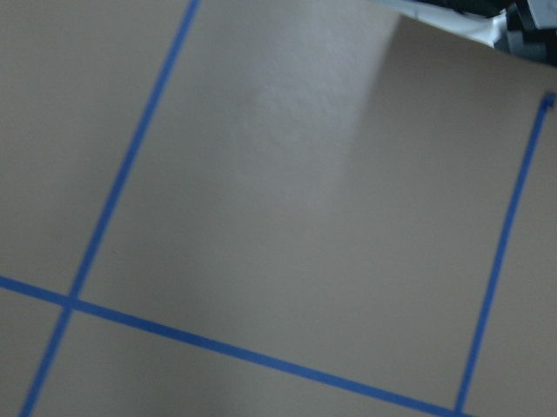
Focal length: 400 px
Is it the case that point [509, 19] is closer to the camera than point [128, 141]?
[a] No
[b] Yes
a

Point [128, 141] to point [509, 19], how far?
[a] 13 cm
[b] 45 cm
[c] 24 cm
b

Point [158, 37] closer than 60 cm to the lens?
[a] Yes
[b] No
a

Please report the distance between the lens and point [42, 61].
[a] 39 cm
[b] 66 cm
a

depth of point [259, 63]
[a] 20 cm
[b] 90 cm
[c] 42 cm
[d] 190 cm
c

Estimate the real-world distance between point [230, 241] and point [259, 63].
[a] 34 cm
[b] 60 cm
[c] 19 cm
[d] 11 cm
c

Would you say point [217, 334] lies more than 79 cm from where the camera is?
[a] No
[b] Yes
a

